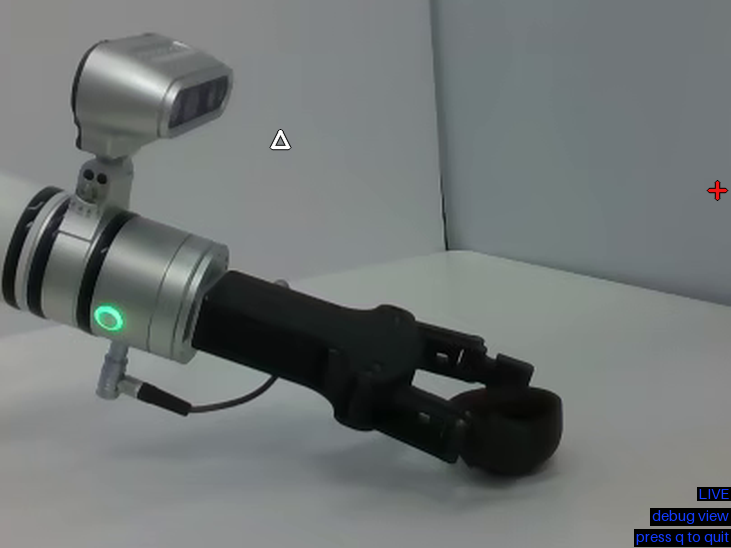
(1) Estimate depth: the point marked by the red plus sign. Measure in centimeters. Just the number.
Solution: 72.0
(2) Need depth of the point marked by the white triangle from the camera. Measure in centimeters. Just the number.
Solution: 89.6
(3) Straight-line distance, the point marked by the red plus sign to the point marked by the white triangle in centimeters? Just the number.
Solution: 35.3
